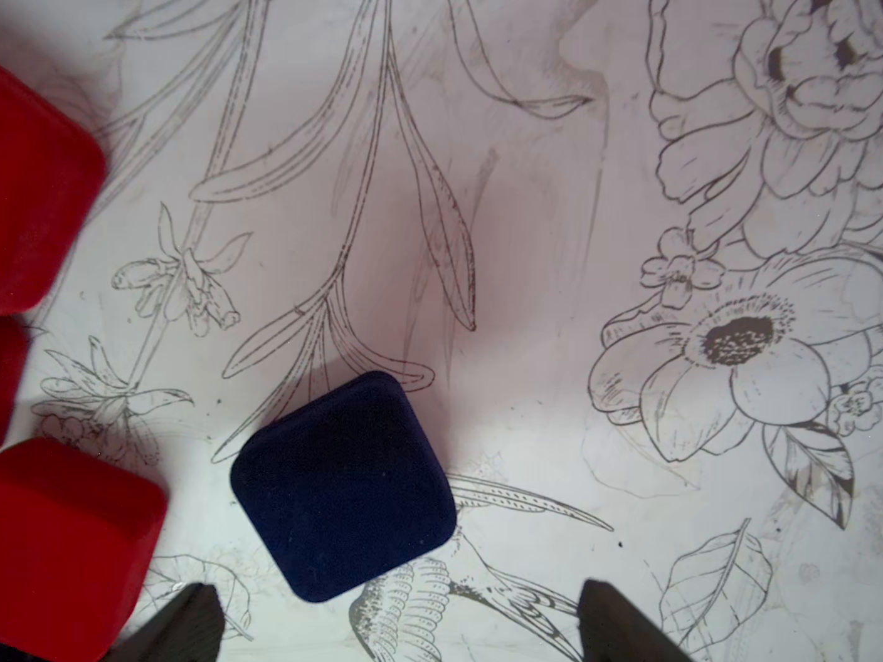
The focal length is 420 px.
> Across and up/down, how far is the lone navy box at [344, 484] from where the TCP is pointing?
left by 17 millimetres / up by 3 millimetres
> If the hand keeps moving straight where it points, how far until the fingertips are level with the lone navy box at [344, 484]?
approximately 36 millimetres
